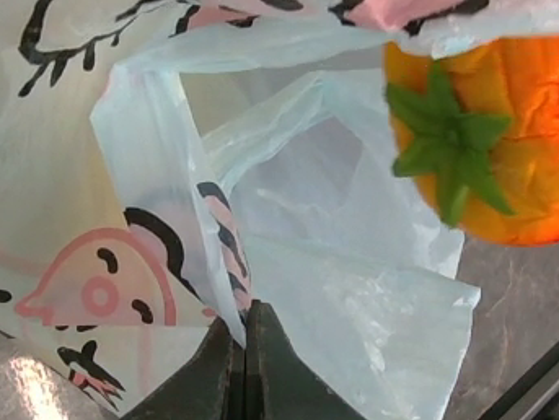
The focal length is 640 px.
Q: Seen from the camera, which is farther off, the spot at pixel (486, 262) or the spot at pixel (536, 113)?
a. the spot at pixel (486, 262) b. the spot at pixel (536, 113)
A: a. the spot at pixel (486, 262)
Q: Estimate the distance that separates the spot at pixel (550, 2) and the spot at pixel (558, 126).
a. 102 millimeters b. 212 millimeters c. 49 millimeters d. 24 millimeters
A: c. 49 millimeters
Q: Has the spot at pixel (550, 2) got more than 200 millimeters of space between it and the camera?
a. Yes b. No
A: b. No
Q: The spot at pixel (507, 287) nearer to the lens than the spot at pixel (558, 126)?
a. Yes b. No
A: b. No
